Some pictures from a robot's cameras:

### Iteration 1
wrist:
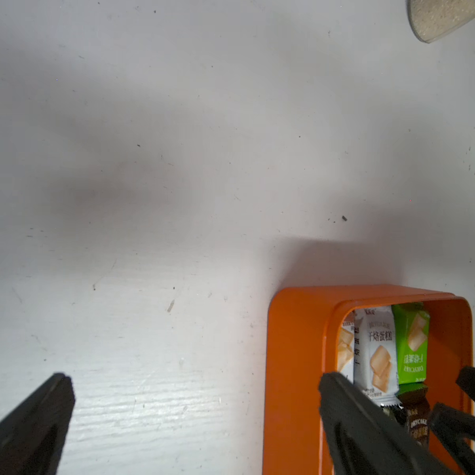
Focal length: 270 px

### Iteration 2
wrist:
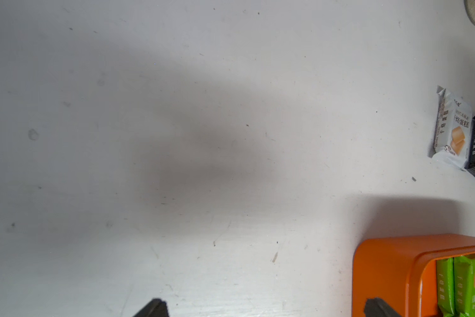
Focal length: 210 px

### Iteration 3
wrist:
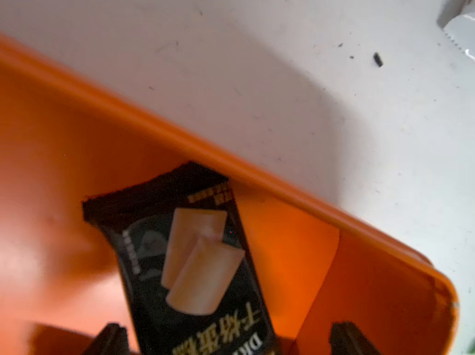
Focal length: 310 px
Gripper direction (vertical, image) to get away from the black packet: up.
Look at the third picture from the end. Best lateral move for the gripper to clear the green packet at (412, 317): left.
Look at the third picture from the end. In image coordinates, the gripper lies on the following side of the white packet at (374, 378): left.
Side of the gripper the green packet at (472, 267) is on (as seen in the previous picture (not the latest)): right
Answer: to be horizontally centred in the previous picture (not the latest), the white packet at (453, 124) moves left.
